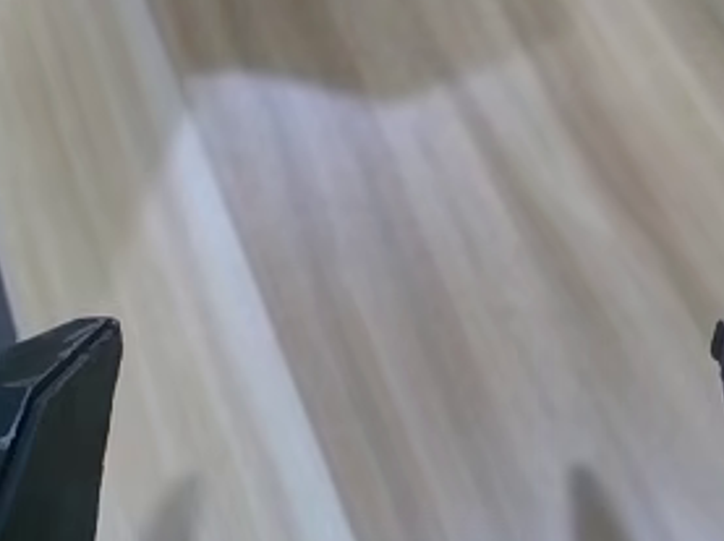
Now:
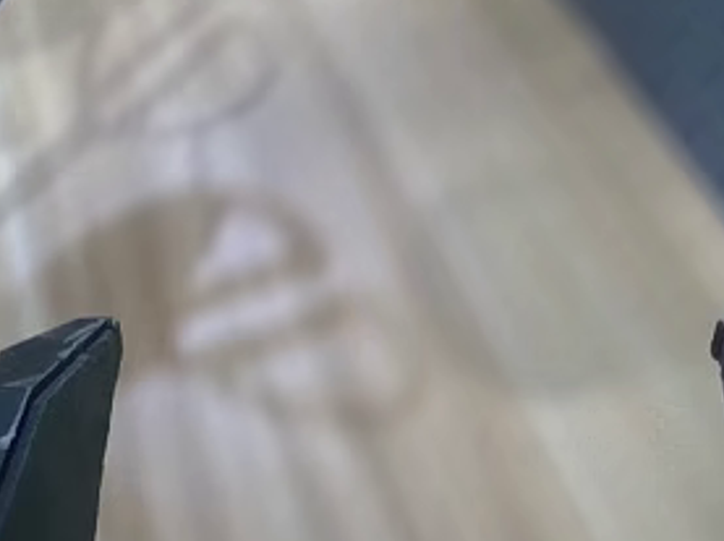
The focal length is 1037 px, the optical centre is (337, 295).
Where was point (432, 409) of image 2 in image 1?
out of view
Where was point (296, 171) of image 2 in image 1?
out of view
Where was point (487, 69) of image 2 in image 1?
out of view
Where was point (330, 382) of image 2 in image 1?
[577, 114]
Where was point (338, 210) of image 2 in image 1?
out of view
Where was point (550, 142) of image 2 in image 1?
out of view
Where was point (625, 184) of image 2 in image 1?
out of view
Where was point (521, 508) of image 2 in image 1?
out of view
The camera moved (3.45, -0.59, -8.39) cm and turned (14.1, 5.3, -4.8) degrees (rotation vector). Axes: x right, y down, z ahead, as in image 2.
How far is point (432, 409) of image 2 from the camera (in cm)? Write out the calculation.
Match in image 1: out of view, so can't triangulate
Estimated depth ≈ 31.6 cm
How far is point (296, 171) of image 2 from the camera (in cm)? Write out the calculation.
Match in image 1: out of view, so can't triangulate
Estimated depth ≈ 37.8 cm
